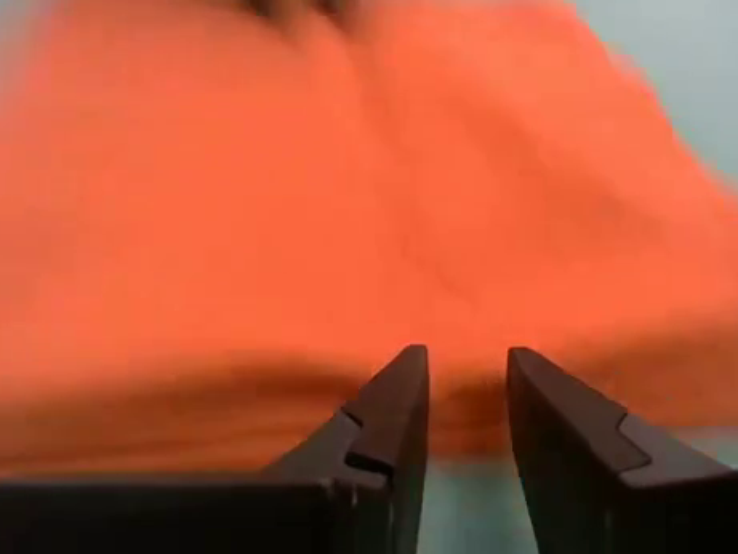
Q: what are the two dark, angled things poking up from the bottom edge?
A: gripper fingers
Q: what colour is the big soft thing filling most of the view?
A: bright orange
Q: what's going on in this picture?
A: a dark two-fingered gripper is in front of a big, blurry piece of fabric, with a pale surface behind it.
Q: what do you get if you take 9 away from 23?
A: 23 minus 9 is 14.
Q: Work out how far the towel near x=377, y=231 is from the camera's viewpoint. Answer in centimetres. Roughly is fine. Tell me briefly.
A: I'd say 14 cm.
